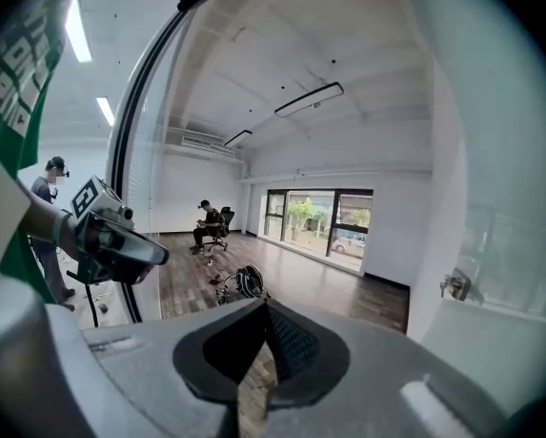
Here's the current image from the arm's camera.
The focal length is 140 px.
Prompt: Determine whether the point at (329, 126) is positioned farther from the camera than the point at (293, 97). Yes or no?
Response: Yes

Prompt: Estimate depth: the point at (262, 271). Report lengths in m.
Response: About 2.51m

Prompt: Please report the distance between the lens and the point at (190, 236). Report lengths in m.
Response: About 4.08m

Prompt: How far off is the point at (377, 175) from whoever took this picture? Report lengths in m.
Response: About 2.40m

Prompt: How much farther off is the point at (285, 201) than the point at (380, 157)? Report lengths in m.
Response: About 2.26m

